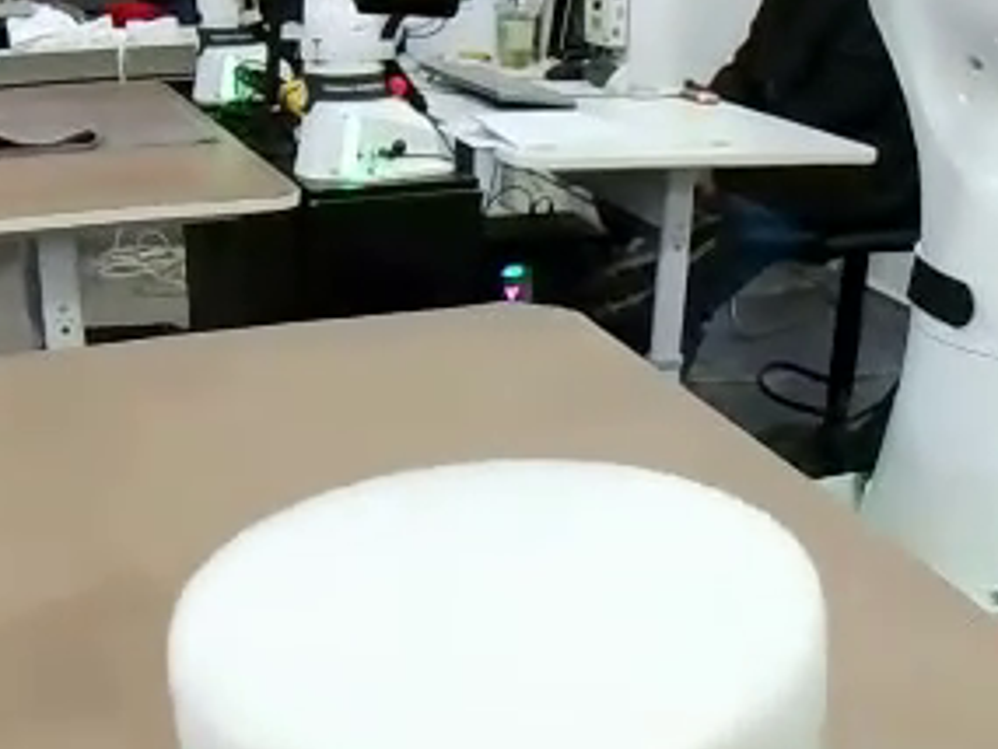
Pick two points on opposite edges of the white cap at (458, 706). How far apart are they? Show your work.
Physical size ≈ 5.5 cm
Edges: (182, 741), (825, 661)
Size in the image = √((825 - 182)² + (741 - 661)²) = 648 px
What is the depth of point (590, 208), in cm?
226.2
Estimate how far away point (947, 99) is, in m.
0.62
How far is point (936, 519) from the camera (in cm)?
66.3
